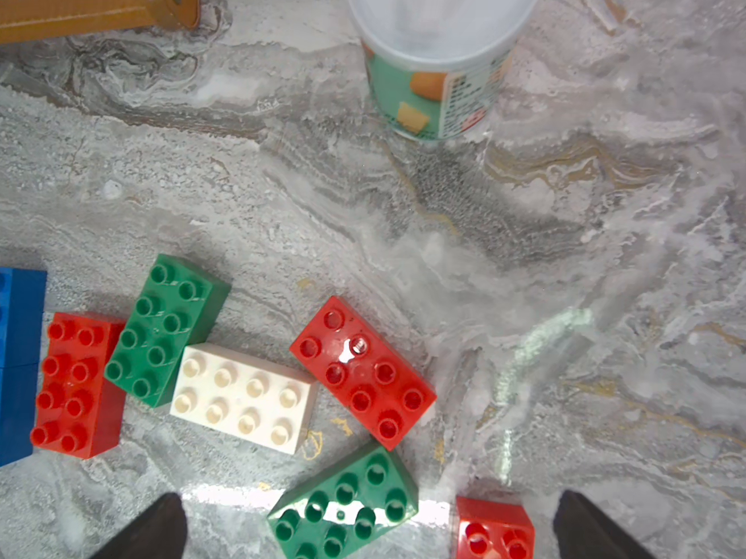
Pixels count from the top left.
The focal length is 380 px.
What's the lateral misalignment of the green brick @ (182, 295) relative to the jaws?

Left: 88 millimeters.

